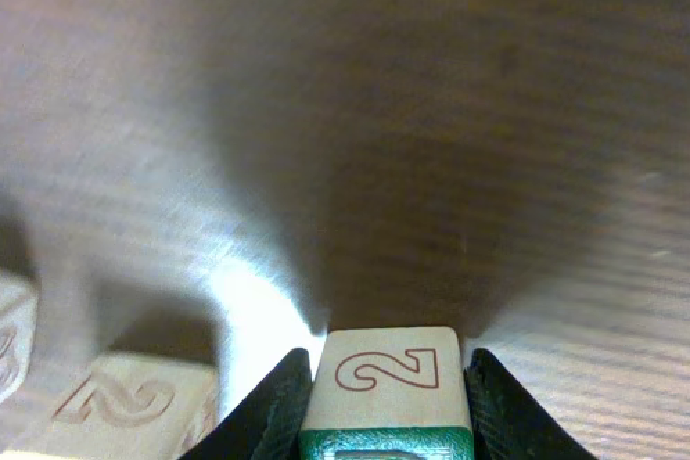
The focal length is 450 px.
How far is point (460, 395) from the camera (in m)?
0.08
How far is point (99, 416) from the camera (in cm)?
9.0
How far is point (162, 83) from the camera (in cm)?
8.6
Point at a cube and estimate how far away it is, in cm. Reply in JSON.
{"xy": [387, 414], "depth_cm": 7.6}
